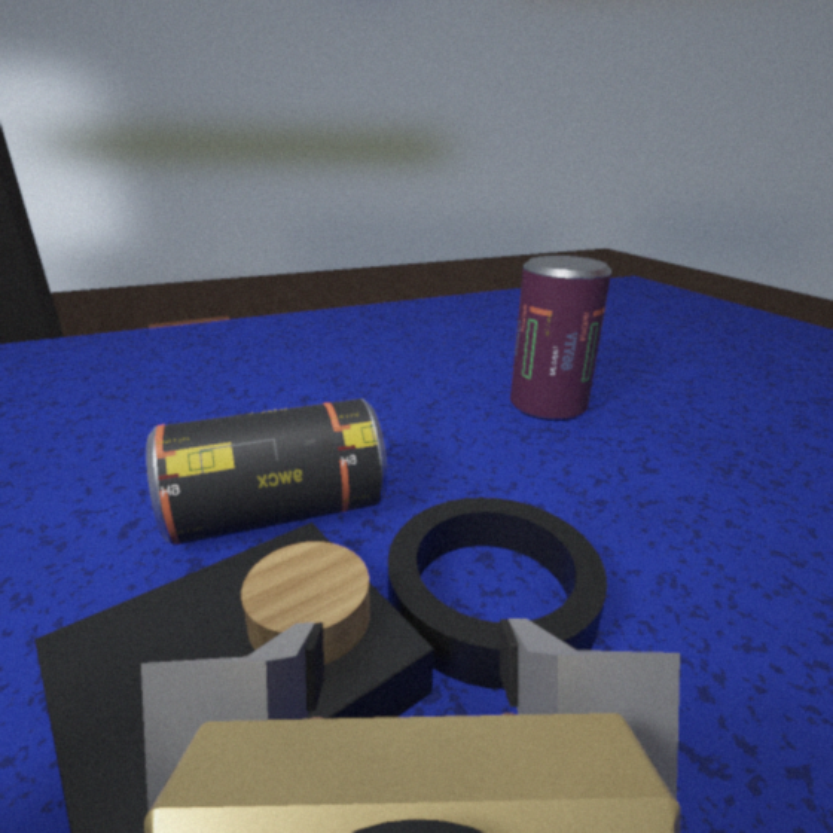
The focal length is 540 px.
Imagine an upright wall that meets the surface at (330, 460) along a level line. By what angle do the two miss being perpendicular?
61°

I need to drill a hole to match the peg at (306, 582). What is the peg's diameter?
5.0 cm

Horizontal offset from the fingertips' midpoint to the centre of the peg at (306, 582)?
7.1 cm

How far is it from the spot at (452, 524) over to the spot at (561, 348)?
18.6 cm

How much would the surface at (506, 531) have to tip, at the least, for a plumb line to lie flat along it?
0°

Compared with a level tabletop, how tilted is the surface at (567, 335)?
90°

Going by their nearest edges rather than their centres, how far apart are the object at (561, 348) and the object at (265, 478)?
15.3 cm

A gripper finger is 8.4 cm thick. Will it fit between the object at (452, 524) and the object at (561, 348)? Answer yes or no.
yes

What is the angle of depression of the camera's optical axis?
27°

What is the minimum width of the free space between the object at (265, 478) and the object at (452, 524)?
2.7 cm

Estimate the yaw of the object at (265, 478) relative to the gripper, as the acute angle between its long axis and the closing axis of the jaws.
19°

